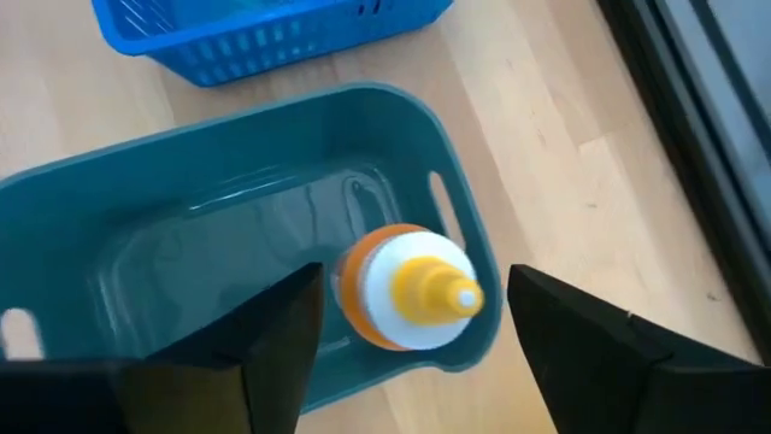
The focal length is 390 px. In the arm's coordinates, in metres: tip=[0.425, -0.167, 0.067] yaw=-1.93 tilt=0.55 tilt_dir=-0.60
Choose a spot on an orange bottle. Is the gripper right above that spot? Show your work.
Orange bottle: at (407, 287)
Going straight down, the gripper lands at: (421, 281)
Offset right in the picture ≈ -0.009 m
Offset up in the picture ≈ -0.001 m
Picture right, in the arm's axes = (cos(yaw), sin(yaw)) = (cos(-1.93), sin(-1.93)) = (-0.352, -0.936)
Picture up, in the arm's axes = (-sin(yaw), cos(yaw)) = (0.936, -0.352)
Move = offset right × picture right + offset up × picture up = -0.009 × (-0.352, -0.936) + (-0.001) × (0.936, -0.352) = (0.002, 0.009) m
Goal = tip + move = (0.425, -0.167) + (0.002, 0.009) = (0.427, -0.158) m
Length of the move = √(0.002² + 0.009²) = 0.009 m
Lined up (within 0.02 m)? 0.009 < 0.02, so yes
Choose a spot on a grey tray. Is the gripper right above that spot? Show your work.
Grey tray: at (146, 229)
Going straight down, the gripper lands at: (421, 281)
Offset right in the picture ≈ -0.103 m
Offset up in the picture ≈ 0.022 m
Picture right, in the arm's axes = (cos(yaw), sin(yaw)) = (cos(-1.93), sin(-1.93)) = (-0.352, -0.936)
Picture up, in the arm's axes = (-sin(yaw), cos(yaw)) = (0.936, -0.352)
Move = offset right × picture right + offset up × picture up = -0.103 × (-0.352, -0.936) + 0.022 × (0.936, -0.352) = (0.057, 0.089) m
Goal = tip + move = (0.425, -0.167) + (0.057, 0.089) = (0.482, -0.078) m
Length of the move = √(0.057² + 0.089²) = 0.106 m
Lined up (within 0.02 m)? 0.106 ≥ 0.02, so no
